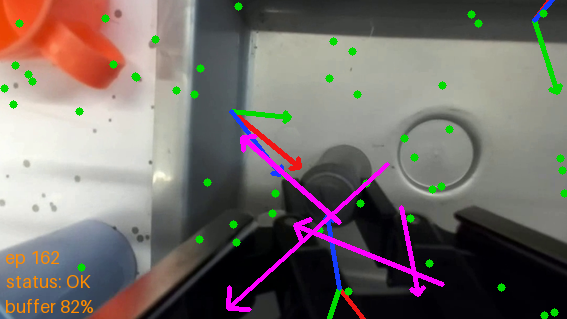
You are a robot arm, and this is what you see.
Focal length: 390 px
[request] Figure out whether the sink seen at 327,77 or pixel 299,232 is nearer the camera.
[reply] Pixel 299,232 is closer to the camera.
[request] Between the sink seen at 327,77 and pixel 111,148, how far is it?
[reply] Around 113 mm.
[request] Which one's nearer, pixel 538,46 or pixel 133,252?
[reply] Pixel 133,252 sits closer.
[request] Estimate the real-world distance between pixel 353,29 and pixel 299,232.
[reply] Roughly 126 mm in a straight line.
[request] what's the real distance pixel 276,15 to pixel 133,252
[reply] Close to 137 mm.
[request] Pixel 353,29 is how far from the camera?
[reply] 202 mm from the camera.
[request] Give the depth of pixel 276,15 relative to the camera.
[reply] It's roughly 204 mm from the lens.
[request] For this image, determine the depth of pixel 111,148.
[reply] Maybe 160 mm.
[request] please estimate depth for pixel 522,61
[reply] 195 mm from the camera.
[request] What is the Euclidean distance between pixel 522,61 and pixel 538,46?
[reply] Roughly 9 mm in a straight line.
